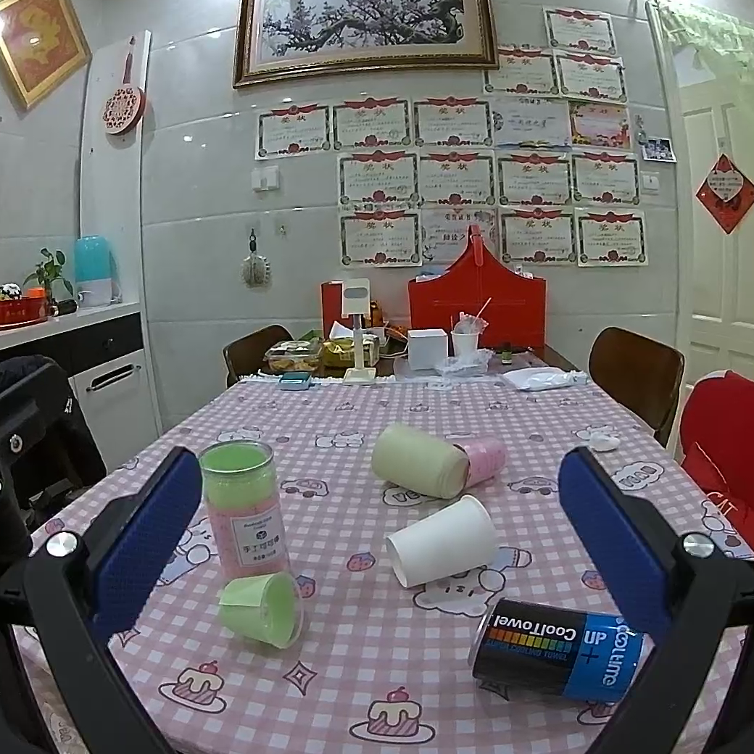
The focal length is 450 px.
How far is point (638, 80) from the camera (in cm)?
128.8
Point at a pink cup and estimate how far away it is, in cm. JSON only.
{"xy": [485, 459], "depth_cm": 53.1}
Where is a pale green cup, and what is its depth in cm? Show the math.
Pixel: (417, 461)
Endpoints: (375, 444), (465, 480)
Apparent size = √((465 - 375)² + (480 - 444)²) = 97 px
Real size ≈ 11.9 cm
Distance from the camera = focal length × real size / apparent size = 450 × 11.9 / 97 = 55.2 cm
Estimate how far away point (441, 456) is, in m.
0.50
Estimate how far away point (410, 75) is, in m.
1.40
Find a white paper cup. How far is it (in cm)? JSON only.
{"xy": [441, 541], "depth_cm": 35.6}
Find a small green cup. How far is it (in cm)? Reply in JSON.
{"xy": [260, 607], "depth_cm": 27.1}
